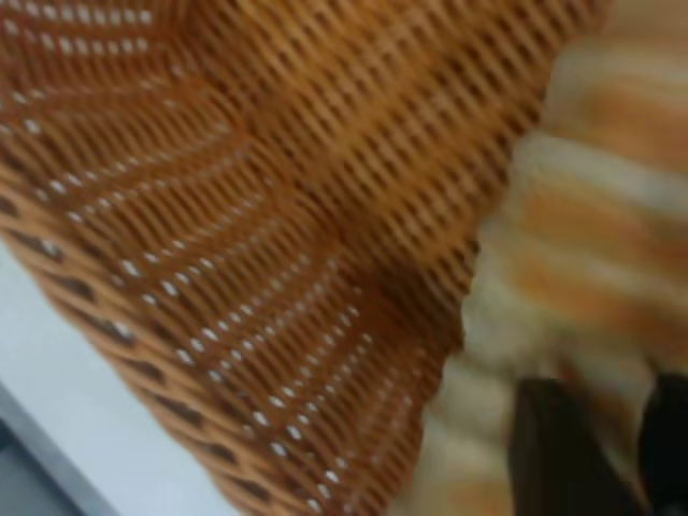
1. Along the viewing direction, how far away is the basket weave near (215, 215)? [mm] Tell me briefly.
Estimated at 186 millimeters.
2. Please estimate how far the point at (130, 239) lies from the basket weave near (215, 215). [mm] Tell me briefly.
roughly 32 millimeters
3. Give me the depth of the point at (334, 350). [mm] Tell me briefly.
Maybe 194 millimeters.
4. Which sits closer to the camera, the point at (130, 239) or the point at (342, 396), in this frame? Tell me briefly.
Looks like the point at (130, 239).
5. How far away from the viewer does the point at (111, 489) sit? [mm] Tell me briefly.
273 millimeters from the camera.
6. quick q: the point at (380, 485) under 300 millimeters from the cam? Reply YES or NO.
YES
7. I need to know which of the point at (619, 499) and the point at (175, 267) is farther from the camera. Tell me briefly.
The point at (175, 267), by depth.
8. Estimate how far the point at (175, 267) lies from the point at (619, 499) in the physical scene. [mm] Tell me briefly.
About 115 millimeters apart.
